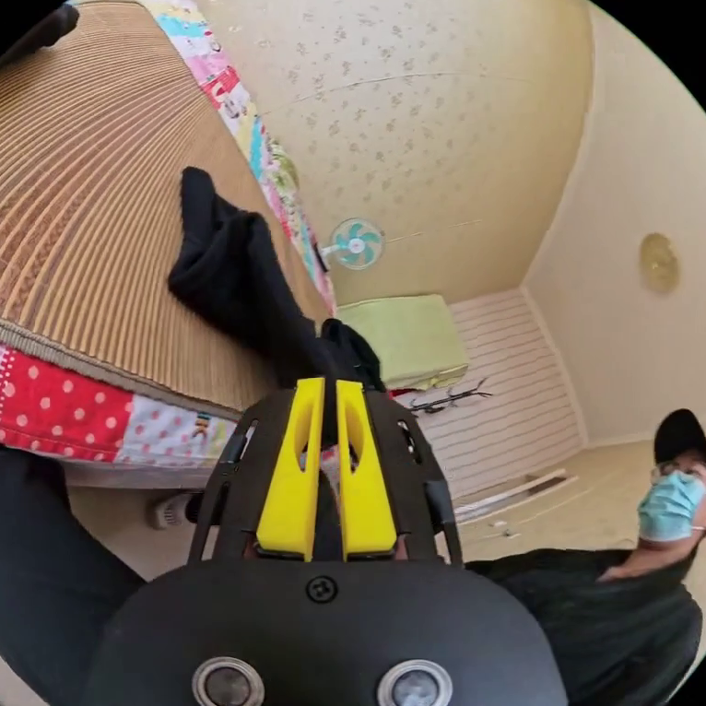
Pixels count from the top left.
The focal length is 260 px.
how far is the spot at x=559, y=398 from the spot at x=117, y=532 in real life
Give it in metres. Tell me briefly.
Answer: About 4.71 meters, straight-line.
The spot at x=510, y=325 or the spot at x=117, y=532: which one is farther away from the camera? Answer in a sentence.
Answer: The spot at x=510, y=325, it's more distant.
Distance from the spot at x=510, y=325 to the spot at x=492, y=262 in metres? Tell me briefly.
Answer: Approximately 1.04 meters.
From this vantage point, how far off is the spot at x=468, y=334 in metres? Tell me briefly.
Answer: 3.61 meters from the camera.
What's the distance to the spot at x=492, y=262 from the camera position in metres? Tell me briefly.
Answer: Depth: 3.18 meters.
